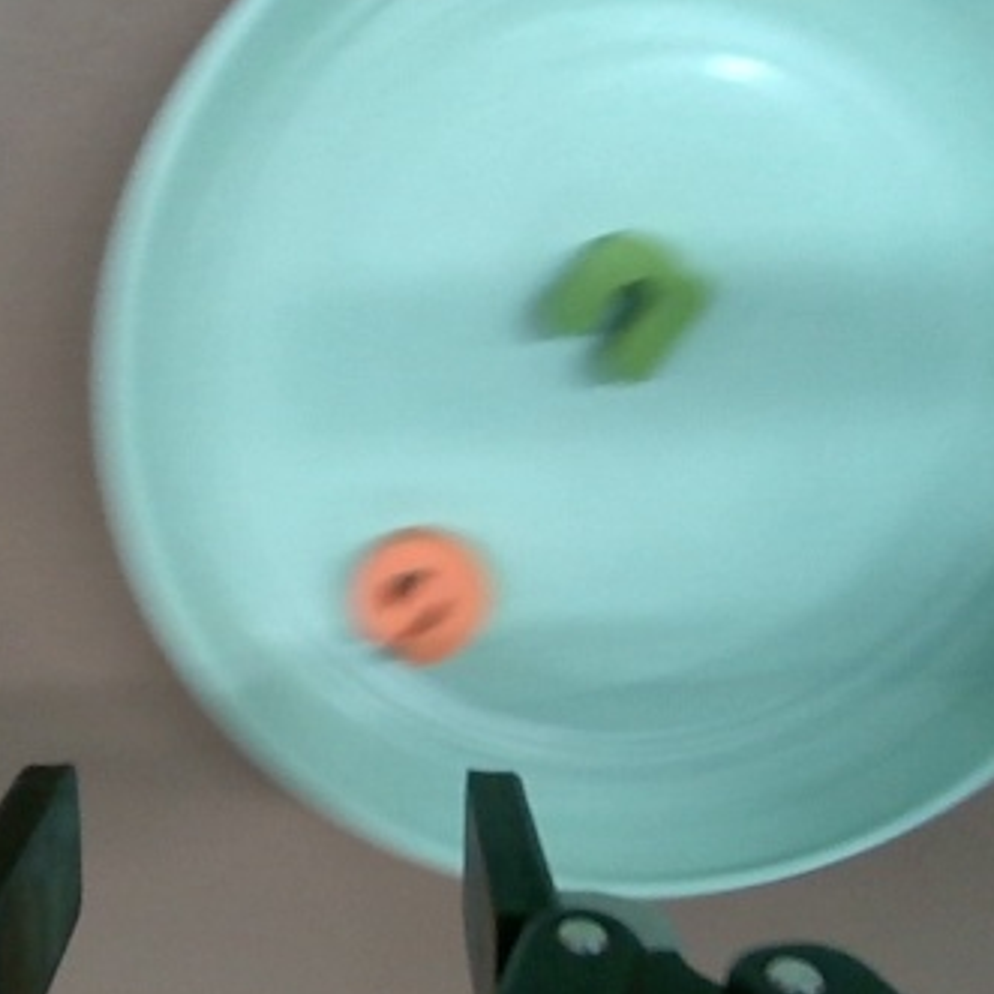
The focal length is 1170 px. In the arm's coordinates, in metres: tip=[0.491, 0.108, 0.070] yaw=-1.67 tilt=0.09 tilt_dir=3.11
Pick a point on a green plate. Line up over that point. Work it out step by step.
Green plate: at (788, 31)
Spot straight below the gripper: (290, 657)
Error right in the image ≈ 0.089 m
Error up in the image ≈ 0.114 m
Image right, in the arm's axes = (cos(yaw), sin(yaw)) = (cos(-1.67), sin(-1.67)) = (-0.099, -0.995)
Image up, in the arm's axes = (-sin(yaw), cos(yaw)) = (0.995, -0.099)
Move = error right * image right + error up * image up = 0.089 * (-0.099, -0.995) + 0.114 * (0.995, -0.099) = (0.105, -0.100) m
Goal = tip + move = (0.491, 0.108) + (0.105, -0.100) = (0.596, 0.008) m
Distance to move = sqrt(0.105^2 + (-0.100)^2) = 0.145 m
Lined up before moving (within 0.02 m)? 0.145 >= 0.02, so no
